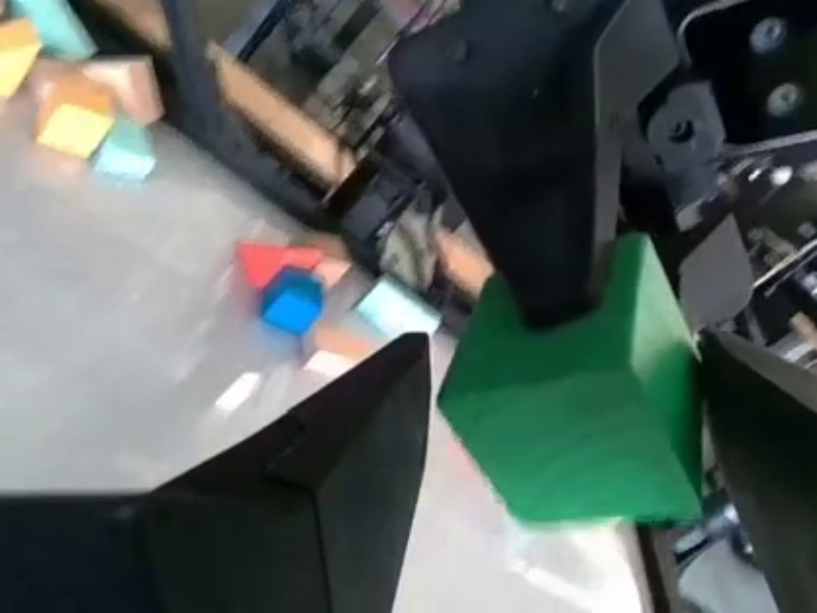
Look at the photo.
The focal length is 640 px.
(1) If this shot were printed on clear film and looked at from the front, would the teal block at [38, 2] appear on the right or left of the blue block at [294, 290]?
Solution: Left.
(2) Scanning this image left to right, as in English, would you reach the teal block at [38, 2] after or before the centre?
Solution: Before.
